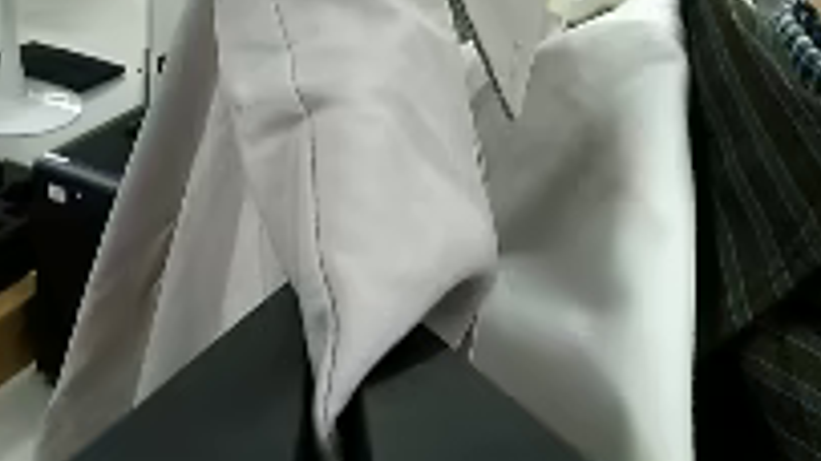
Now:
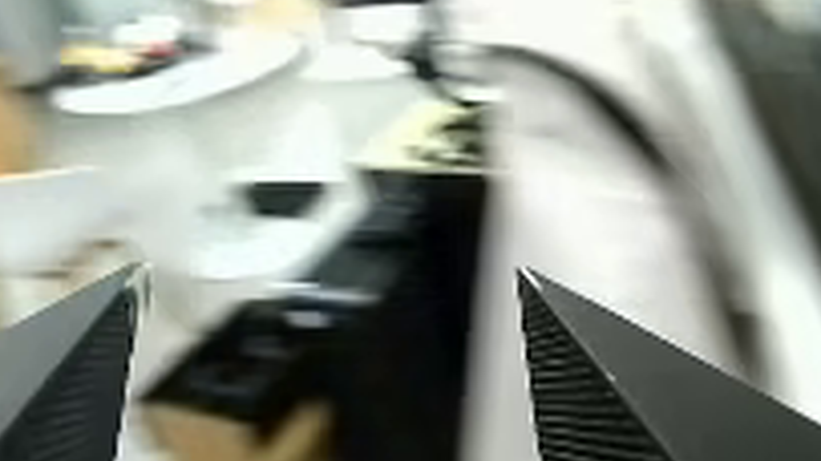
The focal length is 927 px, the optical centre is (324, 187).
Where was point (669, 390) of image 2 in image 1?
on the gripper
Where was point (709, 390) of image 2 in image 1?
on the gripper
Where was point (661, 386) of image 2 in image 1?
on the gripper
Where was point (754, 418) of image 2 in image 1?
on the gripper
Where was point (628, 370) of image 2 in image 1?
on the gripper
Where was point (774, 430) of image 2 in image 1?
on the gripper
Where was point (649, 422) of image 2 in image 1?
on the gripper
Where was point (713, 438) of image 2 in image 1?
on the gripper
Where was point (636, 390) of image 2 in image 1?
on the gripper
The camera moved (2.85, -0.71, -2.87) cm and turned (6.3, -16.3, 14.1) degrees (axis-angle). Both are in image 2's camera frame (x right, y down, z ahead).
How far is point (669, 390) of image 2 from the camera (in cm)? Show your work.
Match in image 1: it moves with the camera, so can't triangulate
Estimated depth ≈ 10.4 cm
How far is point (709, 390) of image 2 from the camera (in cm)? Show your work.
Match in image 1: it moves with the camera, so can't triangulate
Estimated depth ≈ 10.5 cm
